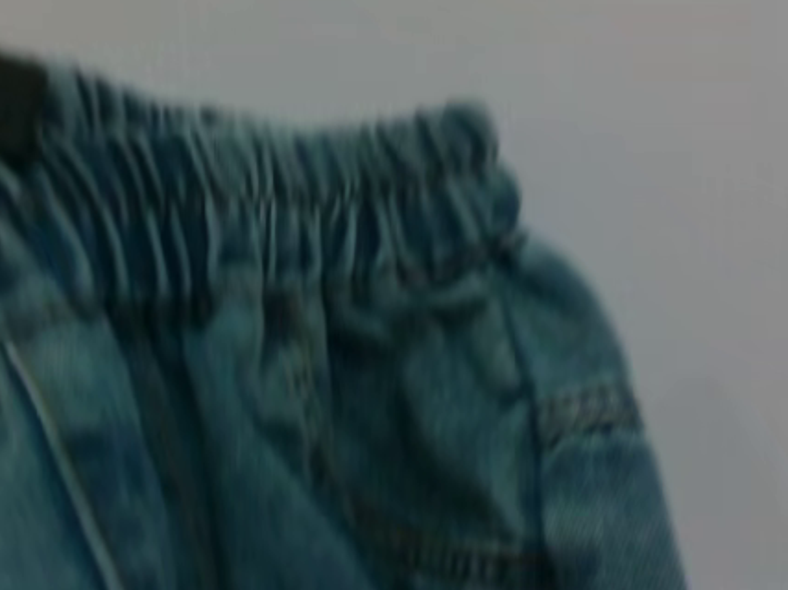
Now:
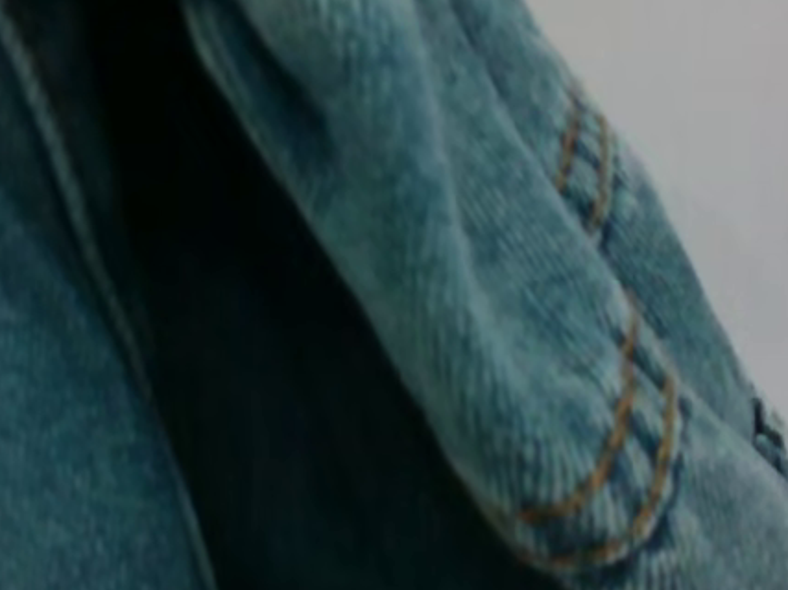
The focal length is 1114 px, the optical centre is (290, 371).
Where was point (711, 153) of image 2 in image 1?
out of view
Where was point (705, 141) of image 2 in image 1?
out of view
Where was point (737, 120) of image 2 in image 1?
out of view
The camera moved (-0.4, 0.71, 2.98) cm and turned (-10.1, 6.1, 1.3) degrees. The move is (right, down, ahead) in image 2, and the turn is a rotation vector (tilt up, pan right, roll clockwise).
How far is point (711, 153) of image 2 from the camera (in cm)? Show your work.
Match in image 1: out of view, so can't triangulate
Depth by eye ≈ 34.9 cm
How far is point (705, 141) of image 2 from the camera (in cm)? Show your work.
Match in image 1: out of view, so can't triangulate
Depth by eye ≈ 34.8 cm
